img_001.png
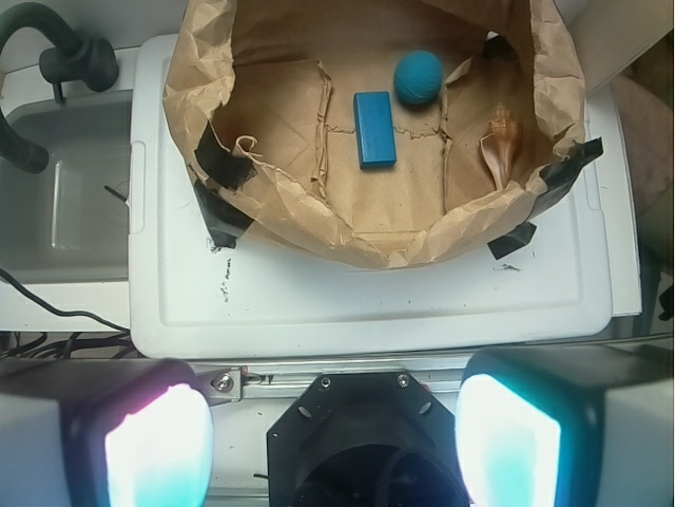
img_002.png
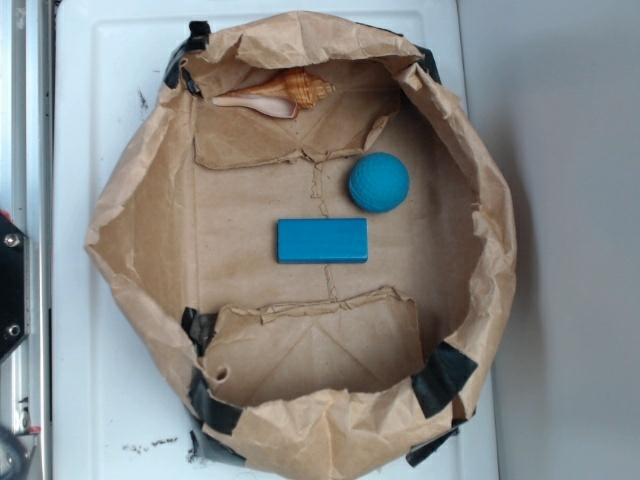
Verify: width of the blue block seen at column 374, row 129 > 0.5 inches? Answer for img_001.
yes
